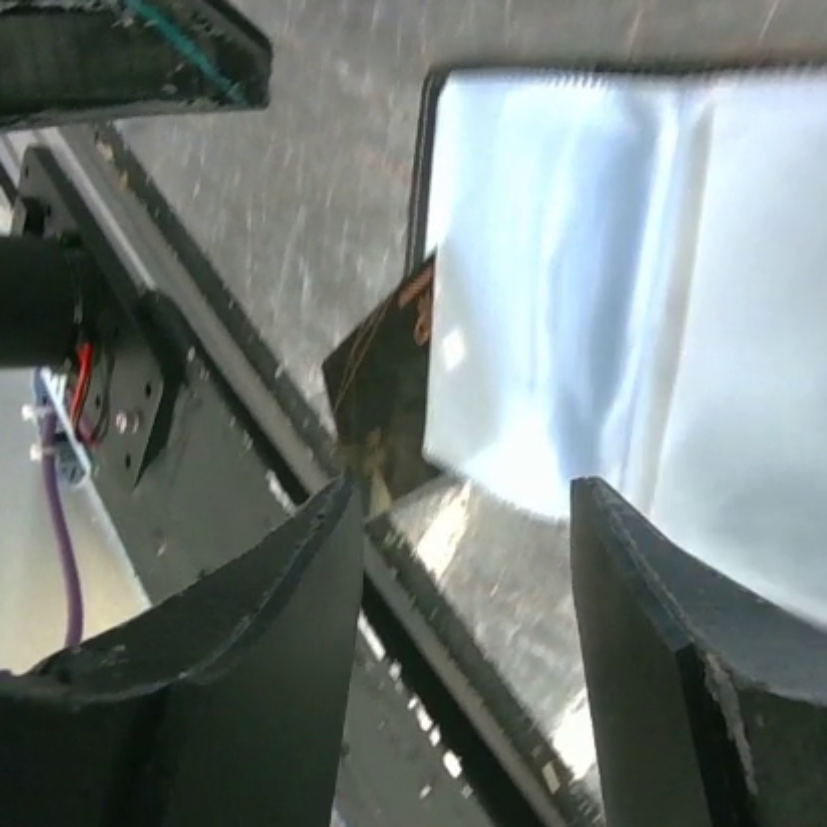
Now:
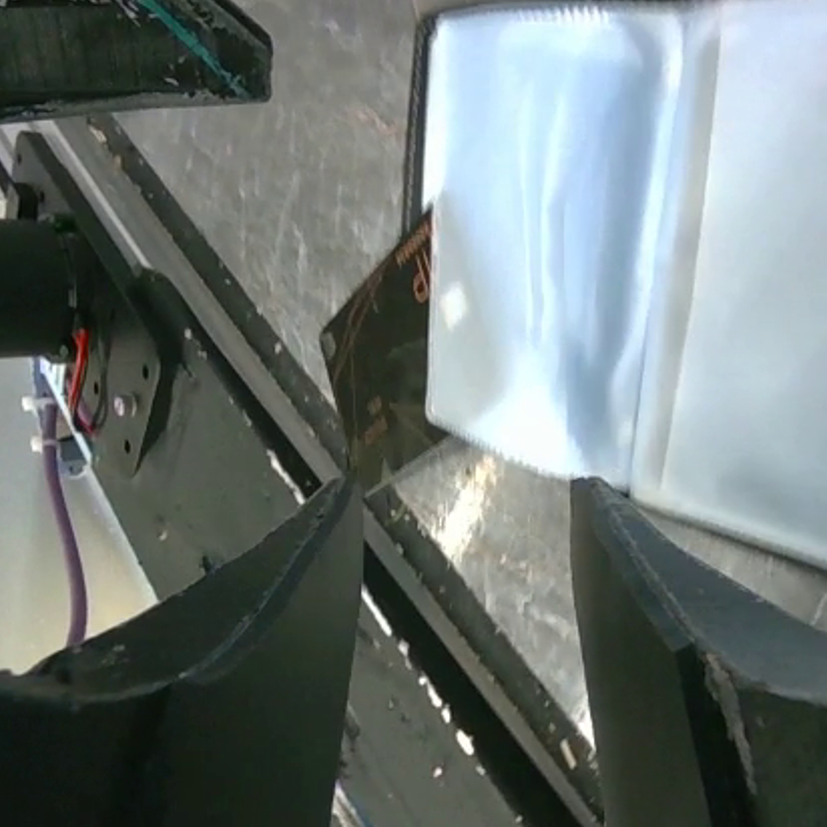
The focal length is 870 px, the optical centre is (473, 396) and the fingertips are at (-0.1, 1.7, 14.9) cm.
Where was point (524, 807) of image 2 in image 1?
out of view
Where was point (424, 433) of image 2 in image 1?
[421, 466]
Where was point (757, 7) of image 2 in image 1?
[747, 91]
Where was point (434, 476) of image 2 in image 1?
[430, 508]
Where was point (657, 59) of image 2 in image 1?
[653, 132]
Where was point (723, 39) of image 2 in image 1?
[715, 119]
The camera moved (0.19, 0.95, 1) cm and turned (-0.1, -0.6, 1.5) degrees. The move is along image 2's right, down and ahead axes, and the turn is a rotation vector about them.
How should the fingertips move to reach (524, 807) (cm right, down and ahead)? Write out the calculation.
Match in image 1: out of view, so can't triangulate
Depth ~ 22.3 cm
Right of the camera = (x - centre x) * depth / focal length = (524 - 473) * 22.3 / 870 = 1.3 cm
Down from the camera = (y - centre y) * depth / focal length = (807 - 396) * 22.3 / 870 = 10.5 cm
From the fingertips = (right, down, depth) - fingertips = (1.3, 10.5, 22.3) - (-0.1, 1.7, 14.9) = (1.4, 8.8, 7.4) cm
If I closed now, would that point be between the fingertips? no
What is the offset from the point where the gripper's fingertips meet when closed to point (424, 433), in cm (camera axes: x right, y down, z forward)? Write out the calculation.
Match in image 1: (421, 466)
Lens distortion: small
Corrected for the turn = (421, 466) rotated by (0.1, 0.6, -1.5) degrees = (432, 466)
Parallax in y = 466 - 433 = 33 px
Pixels from centre = 466 - 396 = 70 px
Depth = (focal length * move down - pixels from centre * move ahead) / parallax = (870 * 0.95 - 70 * 1) / 33 = (826.5 - 70) / 33 = 756.5 / 33 = 22.9 cm
Right of the camera = (x - centre x) * depth / focal length = (424 - 473) * 22.9 / 870 = -1.3 cm
Down from the camera = (y - centre y) * depth / focal length = (433 - 396) * 22.9 / 870 = 1.0 cm
From the fingertips = (right, down, depth) - fingertips = (-1.3, 1.0, 22.9) - (-0.1, 1.7, 14.9) = (-1.2, -0.7, 8.0) cm
If I closed now, would that point be between the fingertips? no
